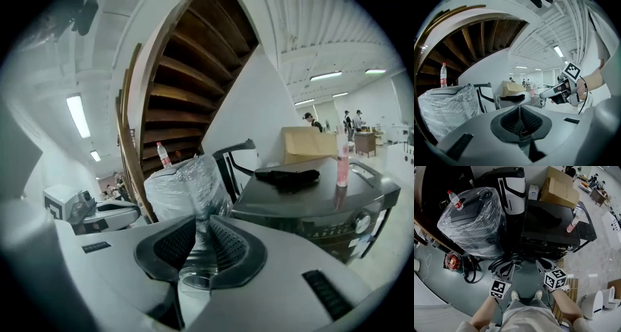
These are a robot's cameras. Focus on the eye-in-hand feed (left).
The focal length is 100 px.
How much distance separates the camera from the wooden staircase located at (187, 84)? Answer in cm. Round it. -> 93 centimeters
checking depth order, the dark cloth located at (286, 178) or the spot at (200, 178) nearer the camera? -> The dark cloth located at (286, 178)
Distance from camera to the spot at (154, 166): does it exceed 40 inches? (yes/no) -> Yes
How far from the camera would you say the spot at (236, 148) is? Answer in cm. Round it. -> 116 centimeters
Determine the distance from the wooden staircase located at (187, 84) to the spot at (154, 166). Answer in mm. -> 1265 millimeters
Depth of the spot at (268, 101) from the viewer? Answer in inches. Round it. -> 45 inches
